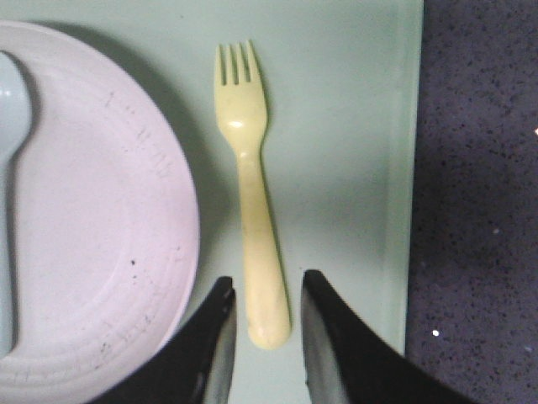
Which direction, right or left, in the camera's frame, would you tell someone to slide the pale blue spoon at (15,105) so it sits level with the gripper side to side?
Right.
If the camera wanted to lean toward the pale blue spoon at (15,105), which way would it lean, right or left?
Left.
